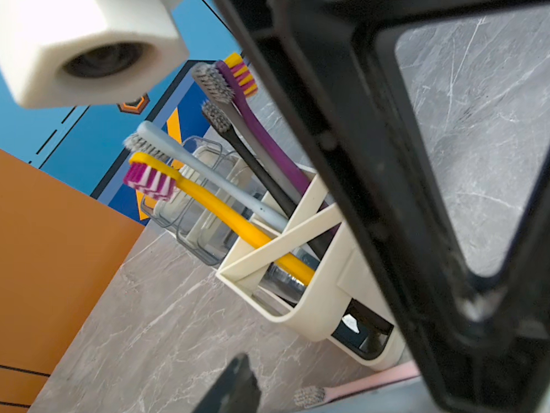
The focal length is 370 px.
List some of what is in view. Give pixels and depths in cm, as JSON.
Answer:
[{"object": "toothbrush holder", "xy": [324, 290], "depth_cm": 19.2}]

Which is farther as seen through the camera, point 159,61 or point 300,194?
point 300,194

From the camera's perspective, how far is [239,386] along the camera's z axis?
0.297 feet

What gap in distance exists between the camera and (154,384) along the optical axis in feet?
1.367

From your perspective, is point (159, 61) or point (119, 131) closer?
point (159, 61)

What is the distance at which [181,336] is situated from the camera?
1.389 feet

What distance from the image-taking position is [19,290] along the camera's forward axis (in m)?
0.542

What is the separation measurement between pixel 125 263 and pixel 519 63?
21.32 inches

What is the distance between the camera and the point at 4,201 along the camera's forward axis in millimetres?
515

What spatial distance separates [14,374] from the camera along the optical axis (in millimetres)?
556

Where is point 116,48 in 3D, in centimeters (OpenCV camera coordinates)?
(-3.7, -3.6, 9.7)

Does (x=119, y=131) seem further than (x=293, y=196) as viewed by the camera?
Yes

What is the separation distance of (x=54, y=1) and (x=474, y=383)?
103mm

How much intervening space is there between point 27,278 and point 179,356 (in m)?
0.251

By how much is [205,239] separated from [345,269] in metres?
0.134

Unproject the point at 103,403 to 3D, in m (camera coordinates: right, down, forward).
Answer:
(-0.167, 0.186, 0.456)

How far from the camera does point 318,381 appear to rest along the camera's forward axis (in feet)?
0.956

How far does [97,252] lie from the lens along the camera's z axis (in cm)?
58.4
